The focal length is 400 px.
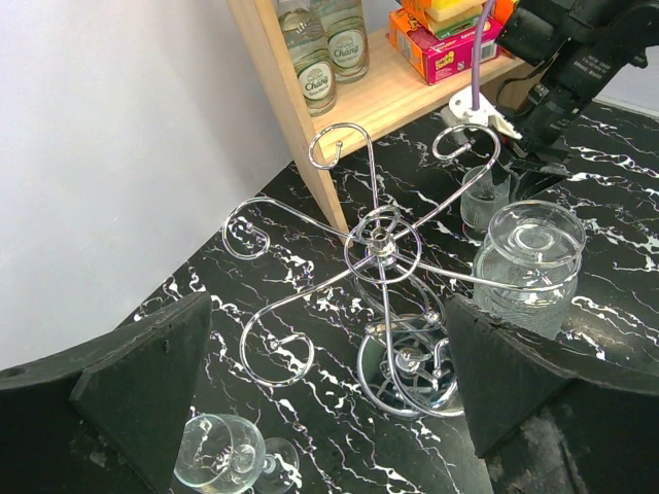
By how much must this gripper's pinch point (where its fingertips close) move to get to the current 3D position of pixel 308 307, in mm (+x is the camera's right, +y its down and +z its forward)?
(-35, 72, 499)

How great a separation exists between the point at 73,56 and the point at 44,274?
0.303 metres

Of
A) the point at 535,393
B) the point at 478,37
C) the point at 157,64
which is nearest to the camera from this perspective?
the point at 535,393

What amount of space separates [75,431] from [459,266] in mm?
609

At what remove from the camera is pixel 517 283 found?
0.260 metres

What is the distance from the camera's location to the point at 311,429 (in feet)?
1.804

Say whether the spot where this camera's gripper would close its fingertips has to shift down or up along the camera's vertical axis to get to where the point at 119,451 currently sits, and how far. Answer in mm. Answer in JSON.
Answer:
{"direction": "down", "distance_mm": 24}

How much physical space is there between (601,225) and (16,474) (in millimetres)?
719

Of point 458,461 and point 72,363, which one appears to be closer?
point 72,363

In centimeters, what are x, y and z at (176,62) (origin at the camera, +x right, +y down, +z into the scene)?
(-21.5, -26.3, 55.5)

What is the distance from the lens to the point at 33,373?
7.1 centimetres

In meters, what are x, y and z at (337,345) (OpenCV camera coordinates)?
(0.009, 0.142, 0.604)

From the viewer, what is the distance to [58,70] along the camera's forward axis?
0.462 m

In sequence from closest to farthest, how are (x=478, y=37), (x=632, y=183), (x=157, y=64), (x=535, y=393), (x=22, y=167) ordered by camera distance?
(x=535, y=393) → (x=478, y=37) → (x=22, y=167) → (x=157, y=64) → (x=632, y=183)

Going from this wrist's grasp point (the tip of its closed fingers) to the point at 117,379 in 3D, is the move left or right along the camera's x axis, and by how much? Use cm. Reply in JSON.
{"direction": "left", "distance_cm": 4.3}

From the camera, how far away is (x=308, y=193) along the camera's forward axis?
0.776 metres

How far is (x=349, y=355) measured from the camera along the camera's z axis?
593 mm

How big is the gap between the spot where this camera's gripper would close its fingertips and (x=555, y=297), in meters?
0.194

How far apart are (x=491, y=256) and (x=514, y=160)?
8.27 inches

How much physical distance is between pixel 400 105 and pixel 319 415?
437 mm

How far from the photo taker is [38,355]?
63.0cm

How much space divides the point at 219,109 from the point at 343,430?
521 mm

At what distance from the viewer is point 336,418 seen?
551 millimetres

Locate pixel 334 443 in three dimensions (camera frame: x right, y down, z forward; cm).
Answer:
(0.4, 25.8, 53.5)

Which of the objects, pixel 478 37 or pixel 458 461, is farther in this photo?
pixel 458 461

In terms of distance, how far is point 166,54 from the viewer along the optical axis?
1.769ft

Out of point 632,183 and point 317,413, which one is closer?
point 317,413
